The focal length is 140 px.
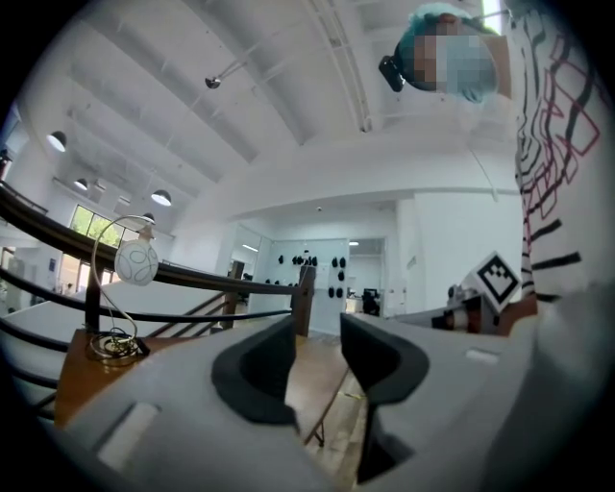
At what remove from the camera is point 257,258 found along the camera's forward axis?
424.6cm

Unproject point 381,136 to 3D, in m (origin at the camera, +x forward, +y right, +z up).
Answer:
(1.830, 1.044, 1.668)

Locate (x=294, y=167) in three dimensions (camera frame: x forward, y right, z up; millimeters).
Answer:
(2411, -336, 1376)

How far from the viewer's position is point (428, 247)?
48.82 inches

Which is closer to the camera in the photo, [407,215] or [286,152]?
[407,215]

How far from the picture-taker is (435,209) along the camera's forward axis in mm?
1294

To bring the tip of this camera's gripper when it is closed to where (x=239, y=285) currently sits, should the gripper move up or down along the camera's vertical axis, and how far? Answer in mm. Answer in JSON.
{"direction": "down", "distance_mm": 198}

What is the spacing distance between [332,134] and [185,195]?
517.3cm

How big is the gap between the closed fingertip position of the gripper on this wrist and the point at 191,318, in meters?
0.816

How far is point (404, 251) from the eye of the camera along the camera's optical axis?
2399mm

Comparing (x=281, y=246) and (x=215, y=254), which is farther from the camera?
(x=281, y=246)

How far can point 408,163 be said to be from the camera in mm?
1514

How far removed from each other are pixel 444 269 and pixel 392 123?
2355 millimetres

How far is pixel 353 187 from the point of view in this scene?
175.5 centimetres

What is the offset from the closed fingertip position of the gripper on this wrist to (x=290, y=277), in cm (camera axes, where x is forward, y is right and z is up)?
(397.5, -65.8, -88.5)

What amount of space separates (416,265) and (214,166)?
510.5 cm

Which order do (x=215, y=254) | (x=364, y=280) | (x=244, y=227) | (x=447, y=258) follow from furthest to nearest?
(x=364, y=280) > (x=244, y=227) > (x=215, y=254) > (x=447, y=258)

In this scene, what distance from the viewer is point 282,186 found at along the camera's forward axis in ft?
7.747

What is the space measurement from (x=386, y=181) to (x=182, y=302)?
10.179ft

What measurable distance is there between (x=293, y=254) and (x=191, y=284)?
12.258 ft

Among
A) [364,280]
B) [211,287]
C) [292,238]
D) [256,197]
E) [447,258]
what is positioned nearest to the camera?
[211,287]

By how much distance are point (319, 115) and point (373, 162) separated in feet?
4.577

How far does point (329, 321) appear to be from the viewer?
10.781 ft

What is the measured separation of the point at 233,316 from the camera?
0.783 m

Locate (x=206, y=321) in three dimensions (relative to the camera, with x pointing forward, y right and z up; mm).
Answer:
(615, -567, -407)

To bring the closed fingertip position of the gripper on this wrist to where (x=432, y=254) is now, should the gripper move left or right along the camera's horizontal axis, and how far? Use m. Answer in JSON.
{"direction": "right", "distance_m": 1.171}
